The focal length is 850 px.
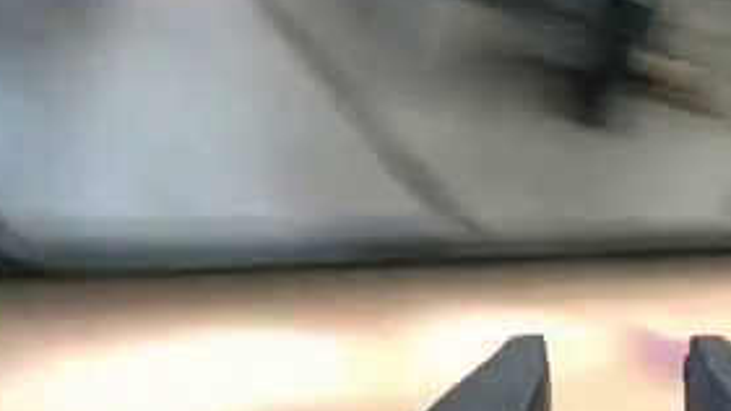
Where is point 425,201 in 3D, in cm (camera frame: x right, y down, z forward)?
(17.7, -1.1, 243.4)

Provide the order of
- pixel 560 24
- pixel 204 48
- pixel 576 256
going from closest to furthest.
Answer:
1. pixel 576 256
2. pixel 204 48
3. pixel 560 24

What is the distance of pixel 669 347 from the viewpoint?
427mm

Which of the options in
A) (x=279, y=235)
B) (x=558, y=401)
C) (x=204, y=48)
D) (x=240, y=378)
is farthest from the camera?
(x=204, y=48)

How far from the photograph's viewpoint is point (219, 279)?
1.247 ft

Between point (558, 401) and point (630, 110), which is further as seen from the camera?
point (630, 110)

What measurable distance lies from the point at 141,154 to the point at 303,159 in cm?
42.8

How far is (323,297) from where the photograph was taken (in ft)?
1.272

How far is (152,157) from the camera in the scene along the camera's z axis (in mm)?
2231

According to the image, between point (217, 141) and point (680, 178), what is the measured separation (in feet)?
6.002

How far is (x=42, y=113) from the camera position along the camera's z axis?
227.1cm

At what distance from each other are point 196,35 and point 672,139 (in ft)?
6.583

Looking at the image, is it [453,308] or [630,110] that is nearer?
[453,308]

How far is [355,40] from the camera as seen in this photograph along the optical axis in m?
3.457

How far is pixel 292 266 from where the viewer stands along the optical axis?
40.5 cm

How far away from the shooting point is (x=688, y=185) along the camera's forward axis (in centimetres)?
314.8

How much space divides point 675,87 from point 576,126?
643mm

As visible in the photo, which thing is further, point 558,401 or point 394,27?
point 394,27

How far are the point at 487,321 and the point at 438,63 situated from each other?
315.1 cm

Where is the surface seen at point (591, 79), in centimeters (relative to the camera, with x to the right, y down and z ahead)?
(92.0, -51.8, 335.1)

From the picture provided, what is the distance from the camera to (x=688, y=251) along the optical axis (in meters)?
0.541

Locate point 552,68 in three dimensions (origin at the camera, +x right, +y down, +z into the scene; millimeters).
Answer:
(754, -553, 3344)
